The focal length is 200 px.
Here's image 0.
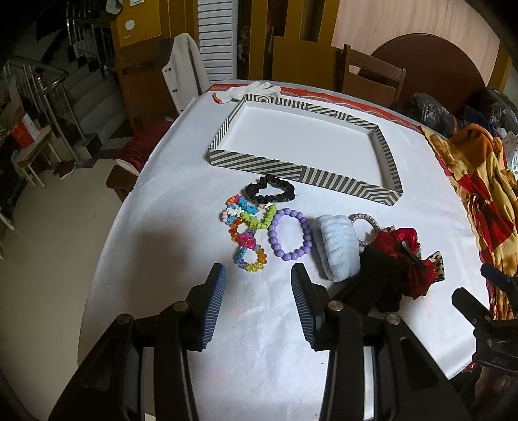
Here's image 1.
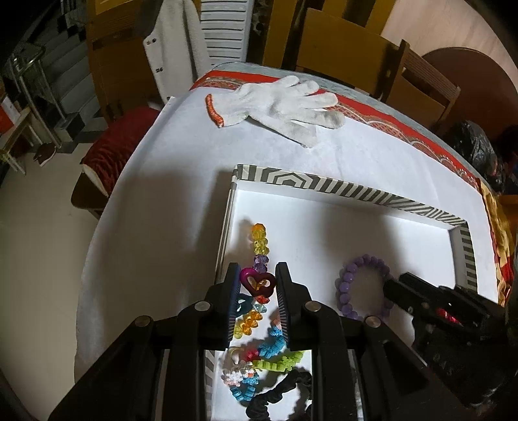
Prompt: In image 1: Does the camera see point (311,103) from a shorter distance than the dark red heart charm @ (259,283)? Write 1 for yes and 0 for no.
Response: 0

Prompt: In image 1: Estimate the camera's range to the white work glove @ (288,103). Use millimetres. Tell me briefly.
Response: 232 millimeters or so.

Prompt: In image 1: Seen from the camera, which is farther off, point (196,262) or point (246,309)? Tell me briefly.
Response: My answer is point (196,262).

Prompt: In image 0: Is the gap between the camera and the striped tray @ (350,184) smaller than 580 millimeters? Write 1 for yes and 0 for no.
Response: 1

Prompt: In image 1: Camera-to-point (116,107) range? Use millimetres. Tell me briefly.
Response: Estimated at 575 millimeters.

